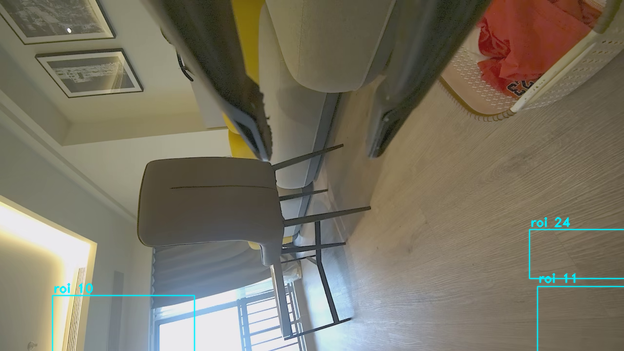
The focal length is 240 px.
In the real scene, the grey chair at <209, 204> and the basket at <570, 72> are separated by 1.02m, point to point.
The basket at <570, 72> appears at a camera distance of 0.26m.
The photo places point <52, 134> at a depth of 2.15m.
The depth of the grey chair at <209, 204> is 0.95m.
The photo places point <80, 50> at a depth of 1.90m.
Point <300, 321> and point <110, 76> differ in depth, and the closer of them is point <110, 76>.
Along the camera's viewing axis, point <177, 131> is 2.43m out.
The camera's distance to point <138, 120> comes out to 2.46m.
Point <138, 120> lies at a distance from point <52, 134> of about 0.75m.
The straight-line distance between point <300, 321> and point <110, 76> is 3.63m.
